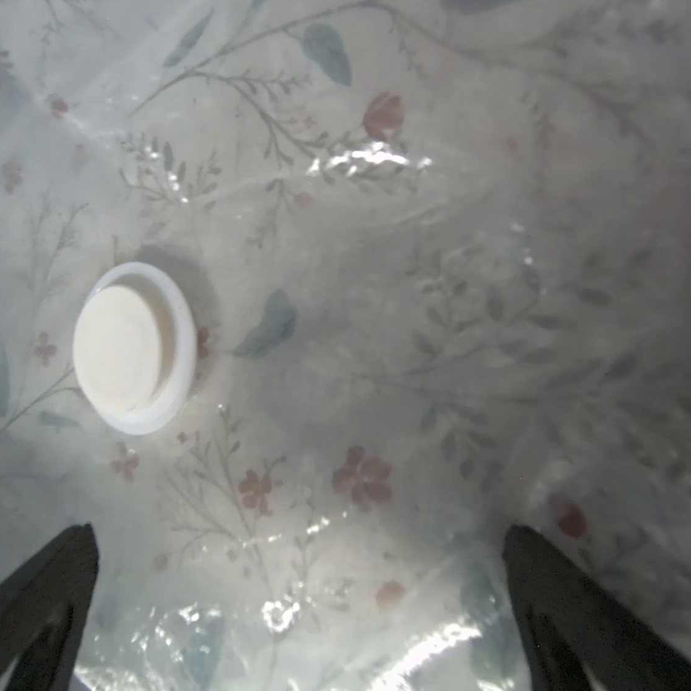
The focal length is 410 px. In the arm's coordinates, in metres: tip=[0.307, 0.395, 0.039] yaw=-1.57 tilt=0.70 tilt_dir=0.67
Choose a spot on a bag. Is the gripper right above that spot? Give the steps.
Bag: at (435, 274)
Spot straight below the gripper: (350, 514)
Offset right in the picture ≈ 0.025 m
Offset up in the picture ≈ 0.062 m
Picture right, in the arm's axes = (cos(yaw), sin(yaw)) = (cos(-1.57), sin(-1.57)) = (0.001, -1.000)
Picture up, in the arm's axes = (-sin(yaw), cos(yaw)) = (1.000, 0.001)
Move = offset right * picture right + offset up * picture up = 0.025 * (0.001, -1.000) + 0.062 * (1.000, 0.001) = (0.062, -0.025) m
Goal = tip + move = (0.307, 0.395) + (0.062, -0.025) = (0.369, 0.370) m
Distance to move = sqrt(0.062^2 + (-0.025)^2) = 0.067 m
Lined up (within 0.02 m)? 0.067 >= 0.02, so no
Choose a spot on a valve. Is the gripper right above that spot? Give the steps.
Valve: at (134, 347)
Spot straight below the gripper: (350, 514)
Offset right in the picture ≈ -0.079 m
Offset up in the picture ≈ 0.043 m
Picture right, in the arm's axes = (cos(yaw), sin(yaw)) = (cos(-1.57), sin(-1.57)) = (0.001, -1.000)
Picture up, in the arm's axes = (-sin(yaw), cos(yaw)) = (1.000, 0.001)
Move = offset right * picture right + offset up * picture up = -0.079 * (0.001, -1.000) + 0.043 * (1.000, 0.001) = (0.043, 0.079) m
Goal = tip + move = (0.307, 0.395) + (0.043, 0.079) = (0.350, 0.474) m
Distance to move = sqrt(0.043^2 + 0.079^2) = 0.090 m
Lined up (within 0.02 m)? 0.090 >= 0.02, so no
